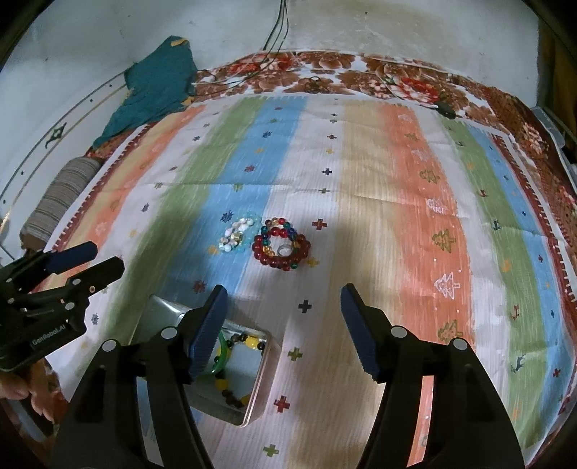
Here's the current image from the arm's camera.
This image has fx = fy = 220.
Input: How far back from the lens is pixel <216, 115>? Use mm. A rough figure will do. Return JSON.
Output: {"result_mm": 546}
Input: How far does pixel <403, 288> sit from pixel <171, 265>? Use mm. A rough figure will do. Return JSON.
Output: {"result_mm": 317}
Input: If I'm looking through this camera, how far away is pixel <403, 288>? Use mm. A rough figure will do. Return JSON.
Output: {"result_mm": 240}
